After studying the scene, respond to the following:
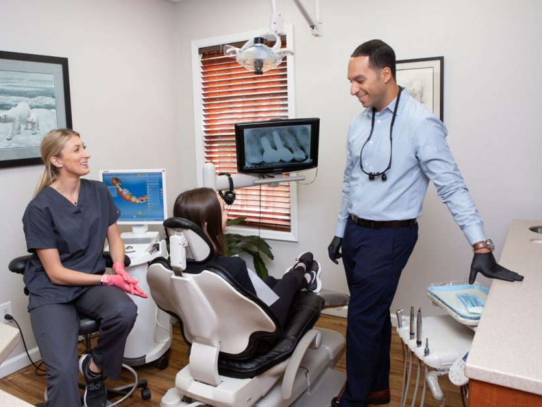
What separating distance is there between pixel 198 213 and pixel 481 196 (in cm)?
183

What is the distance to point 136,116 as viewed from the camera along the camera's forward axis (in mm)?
3442

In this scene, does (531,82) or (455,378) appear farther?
(531,82)

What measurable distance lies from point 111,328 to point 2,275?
1044 millimetres

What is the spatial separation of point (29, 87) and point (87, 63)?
0.49 metres

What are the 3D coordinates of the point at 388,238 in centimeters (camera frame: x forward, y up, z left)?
(199, -14, -49)

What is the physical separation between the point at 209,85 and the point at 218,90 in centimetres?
10

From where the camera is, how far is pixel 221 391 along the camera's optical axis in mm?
1733

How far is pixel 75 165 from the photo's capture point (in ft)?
7.17

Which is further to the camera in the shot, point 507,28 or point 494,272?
point 507,28

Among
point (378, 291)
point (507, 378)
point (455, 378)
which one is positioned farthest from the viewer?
point (378, 291)

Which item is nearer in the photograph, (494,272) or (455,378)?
(455,378)

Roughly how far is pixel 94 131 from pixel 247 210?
1266 millimetres

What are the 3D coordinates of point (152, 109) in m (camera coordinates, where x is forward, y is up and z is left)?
(3.58, 0.72, 0.91)

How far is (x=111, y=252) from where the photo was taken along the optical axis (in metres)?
2.37

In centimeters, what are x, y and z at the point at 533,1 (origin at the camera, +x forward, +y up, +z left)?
(253, 107, -139)

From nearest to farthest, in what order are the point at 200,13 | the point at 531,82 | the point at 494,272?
the point at 494,272 < the point at 531,82 < the point at 200,13

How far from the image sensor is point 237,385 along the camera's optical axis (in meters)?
1.75

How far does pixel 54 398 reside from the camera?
1.84m

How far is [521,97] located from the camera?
2625mm

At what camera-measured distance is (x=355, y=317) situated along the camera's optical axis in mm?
2061

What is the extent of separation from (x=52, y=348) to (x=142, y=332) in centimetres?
80

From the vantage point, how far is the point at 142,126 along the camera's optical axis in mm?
3499
